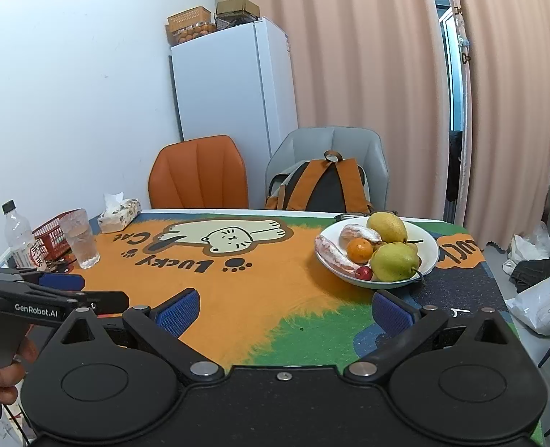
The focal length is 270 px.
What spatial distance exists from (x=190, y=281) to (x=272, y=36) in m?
1.187

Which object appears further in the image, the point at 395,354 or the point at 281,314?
the point at 281,314

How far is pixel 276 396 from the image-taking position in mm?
48

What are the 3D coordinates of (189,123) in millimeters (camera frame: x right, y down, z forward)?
(-450, -522, 1293)

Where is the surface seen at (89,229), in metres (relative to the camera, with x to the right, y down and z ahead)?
(-0.430, 0.013, 0.517)

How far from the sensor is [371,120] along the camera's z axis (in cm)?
144.1

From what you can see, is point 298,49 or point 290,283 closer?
point 290,283

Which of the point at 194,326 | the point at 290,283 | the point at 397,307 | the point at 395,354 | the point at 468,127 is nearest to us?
the point at 395,354

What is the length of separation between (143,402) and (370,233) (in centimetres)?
43.3

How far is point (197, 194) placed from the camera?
1268 millimetres

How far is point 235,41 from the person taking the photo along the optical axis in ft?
3.429

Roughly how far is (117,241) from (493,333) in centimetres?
76.2

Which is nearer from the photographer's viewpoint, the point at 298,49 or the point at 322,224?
the point at 322,224

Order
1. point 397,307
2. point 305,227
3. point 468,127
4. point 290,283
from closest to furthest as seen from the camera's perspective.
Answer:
point 397,307 → point 290,283 → point 305,227 → point 468,127

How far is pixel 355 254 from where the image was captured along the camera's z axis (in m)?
0.408

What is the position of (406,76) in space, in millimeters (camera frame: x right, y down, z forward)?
(748, -849, 1245)

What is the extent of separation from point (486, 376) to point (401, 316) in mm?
55

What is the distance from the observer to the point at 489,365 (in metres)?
0.044

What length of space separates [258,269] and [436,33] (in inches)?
63.58

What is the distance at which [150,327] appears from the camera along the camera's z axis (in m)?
0.073

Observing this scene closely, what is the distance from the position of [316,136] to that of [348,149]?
0.148m

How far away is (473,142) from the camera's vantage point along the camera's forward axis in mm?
1243

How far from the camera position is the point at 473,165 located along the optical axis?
4.246 feet
